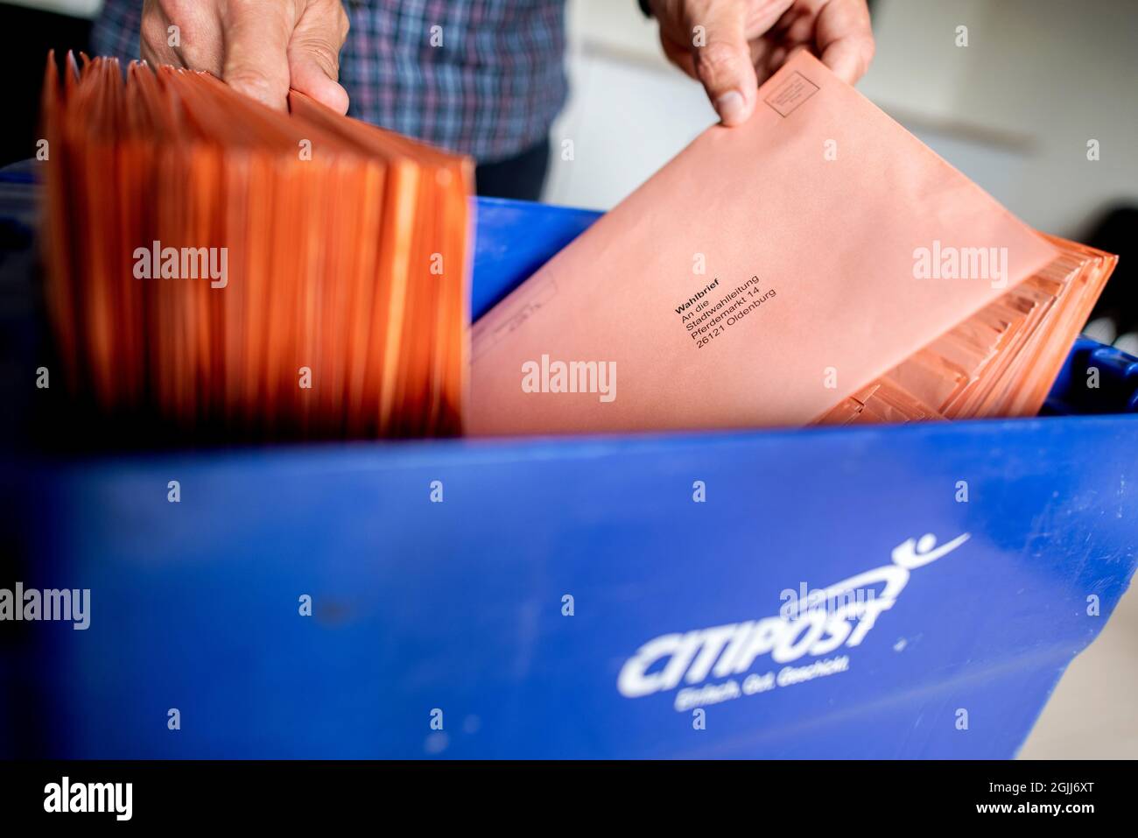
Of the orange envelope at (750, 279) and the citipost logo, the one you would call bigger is the orange envelope.
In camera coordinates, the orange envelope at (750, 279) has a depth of 43.8 cm.
